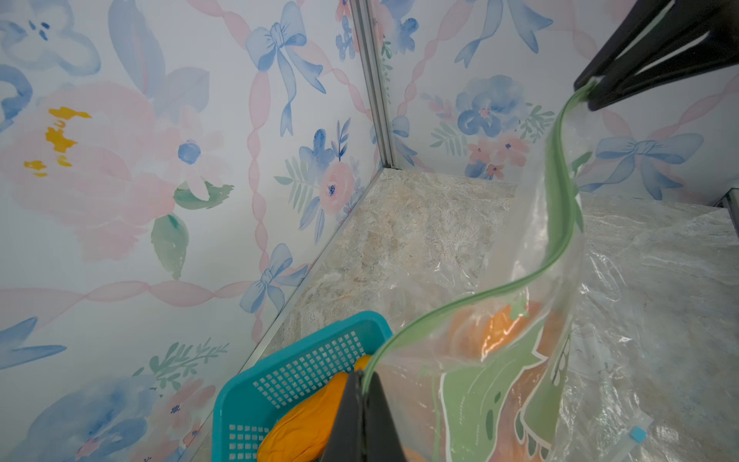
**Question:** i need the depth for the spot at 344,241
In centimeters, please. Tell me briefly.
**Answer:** Estimated at 65.0 cm.

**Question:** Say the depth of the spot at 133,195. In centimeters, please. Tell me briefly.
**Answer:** Close to 32.1 cm.

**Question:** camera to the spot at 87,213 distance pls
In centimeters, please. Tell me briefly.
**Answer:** The depth is 29.0 cm.

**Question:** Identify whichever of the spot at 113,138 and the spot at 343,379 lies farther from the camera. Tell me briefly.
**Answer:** The spot at 343,379 is farther.

